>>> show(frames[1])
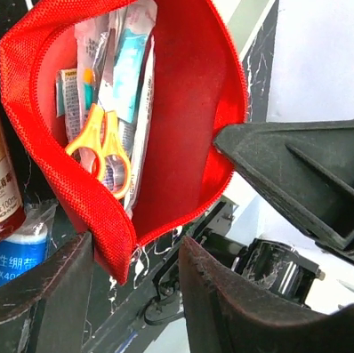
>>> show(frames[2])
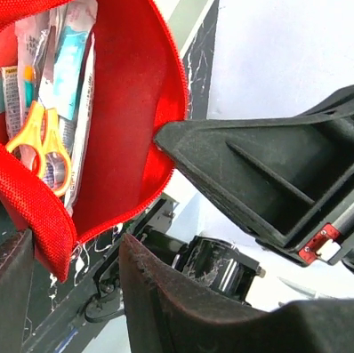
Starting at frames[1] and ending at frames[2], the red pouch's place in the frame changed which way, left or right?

Left.

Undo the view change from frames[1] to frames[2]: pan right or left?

Left.

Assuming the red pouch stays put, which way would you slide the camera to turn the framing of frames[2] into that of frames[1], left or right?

Left.

